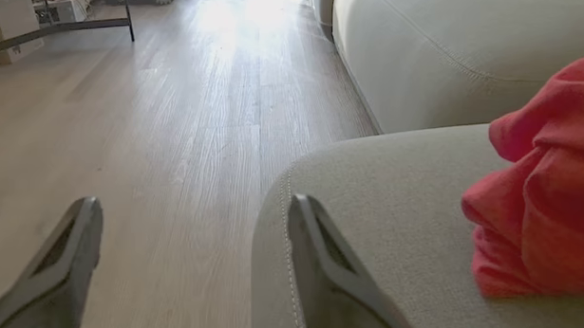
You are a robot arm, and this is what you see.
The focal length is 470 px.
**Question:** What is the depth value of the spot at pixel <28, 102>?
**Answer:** 158.4 centimeters

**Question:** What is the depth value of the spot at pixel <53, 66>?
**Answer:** 194.5 centimeters

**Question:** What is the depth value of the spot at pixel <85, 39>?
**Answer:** 232.1 centimeters

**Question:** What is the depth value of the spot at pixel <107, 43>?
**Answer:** 221.7 centimeters

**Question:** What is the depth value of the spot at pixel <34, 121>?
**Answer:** 144.0 centimeters

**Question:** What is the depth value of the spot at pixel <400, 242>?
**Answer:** 34.9 centimeters

